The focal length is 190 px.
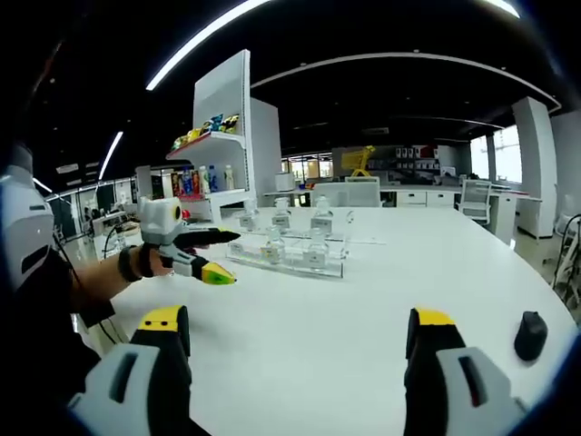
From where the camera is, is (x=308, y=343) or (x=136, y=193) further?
(x=136, y=193)

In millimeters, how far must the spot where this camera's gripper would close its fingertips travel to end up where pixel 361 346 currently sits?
150

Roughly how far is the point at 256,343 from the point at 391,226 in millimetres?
664

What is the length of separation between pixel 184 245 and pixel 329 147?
18.274 ft

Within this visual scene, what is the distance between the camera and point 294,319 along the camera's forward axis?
10.65 inches

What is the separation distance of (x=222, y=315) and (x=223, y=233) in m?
0.15

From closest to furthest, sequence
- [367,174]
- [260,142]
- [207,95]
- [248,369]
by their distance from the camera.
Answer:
[248,369], [207,95], [367,174], [260,142]

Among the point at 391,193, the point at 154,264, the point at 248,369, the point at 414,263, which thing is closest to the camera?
the point at 248,369

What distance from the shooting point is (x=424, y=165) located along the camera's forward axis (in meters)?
4.26

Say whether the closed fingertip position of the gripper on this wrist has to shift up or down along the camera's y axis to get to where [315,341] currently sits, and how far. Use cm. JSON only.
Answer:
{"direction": "down", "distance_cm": 11.1}

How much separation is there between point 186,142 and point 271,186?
248.1cm

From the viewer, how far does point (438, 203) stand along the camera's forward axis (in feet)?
6.34

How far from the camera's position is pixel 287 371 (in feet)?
0.57

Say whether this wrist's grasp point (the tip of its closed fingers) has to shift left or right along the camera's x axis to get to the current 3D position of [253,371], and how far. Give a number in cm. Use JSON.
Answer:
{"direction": "left", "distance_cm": 6.5}

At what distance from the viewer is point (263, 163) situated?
11.226 feet

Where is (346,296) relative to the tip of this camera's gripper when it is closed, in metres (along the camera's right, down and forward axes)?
(0.075, 0.085, 0.189)

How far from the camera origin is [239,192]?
3.995 feet

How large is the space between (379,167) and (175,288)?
5395 mm

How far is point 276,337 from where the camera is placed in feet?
0.76

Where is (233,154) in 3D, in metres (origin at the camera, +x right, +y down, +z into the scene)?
(-0.463, -0.459, 1.273)

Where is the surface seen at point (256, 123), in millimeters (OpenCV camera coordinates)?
(-770, -1748, 3181)

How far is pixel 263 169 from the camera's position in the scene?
3.42 meters

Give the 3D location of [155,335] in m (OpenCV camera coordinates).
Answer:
(-0.069, 0.057, 0.060)

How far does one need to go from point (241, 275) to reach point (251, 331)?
19.3 centimetres

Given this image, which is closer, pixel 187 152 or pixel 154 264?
pixel 154 264

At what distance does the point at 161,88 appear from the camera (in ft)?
6.59

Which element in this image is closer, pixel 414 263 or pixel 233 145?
pixel 414 263
